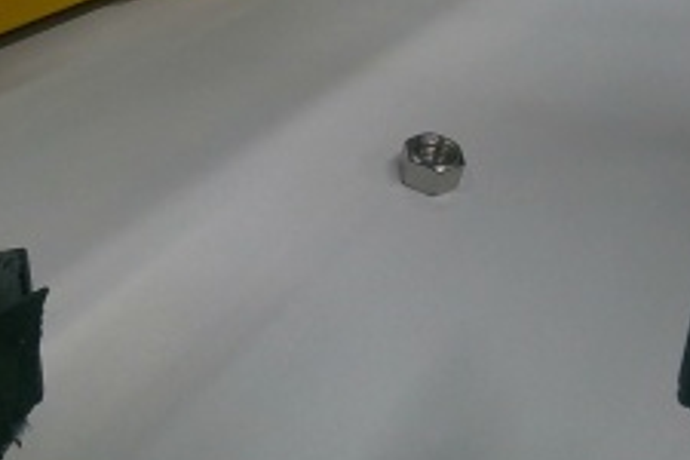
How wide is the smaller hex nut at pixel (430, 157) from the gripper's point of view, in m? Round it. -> 0.02 metres.
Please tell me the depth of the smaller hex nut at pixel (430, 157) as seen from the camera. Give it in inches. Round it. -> 10 inches.
